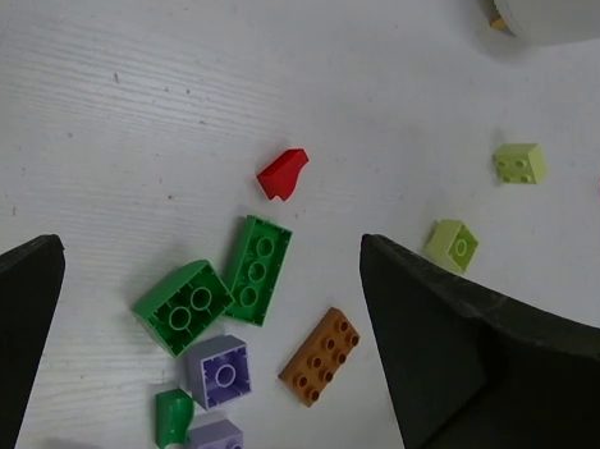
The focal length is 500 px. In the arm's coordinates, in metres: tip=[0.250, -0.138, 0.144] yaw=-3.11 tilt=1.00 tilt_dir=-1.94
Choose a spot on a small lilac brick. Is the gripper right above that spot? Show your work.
Small lilac brick: pixel (216, 362)
Spot straight below the gripper: (86, 222)
Gap right in the picture: about 0.070 m
Gap up in the picture: about -0.083 m
Picture right, in the arm's axes = (cos(yaw), sin(yaw)) = (cos(-3.11), sin(-3.11)) = (-1.000, -0.032)
Picture up, in the arm's axes = (-sin(yaw), cos(yaw)) = (0.032, -1.000)
Move = gap right * picture right + gap up * picture up = 0.070 * (-1.000, -0.032) + (-0.083) * (0.032, -1.000) = (-0.073, 0.081) m
Goal = tip + move = (0.250, -0.138) + (-0.073, 0.081) = (0.177, -0.057) m
Length of the move = sqrt((-0.073)^2 + 0.081^2) = 0.109 m
Lined up (within 0.02 m)? 0.109 >= 0.02, so no
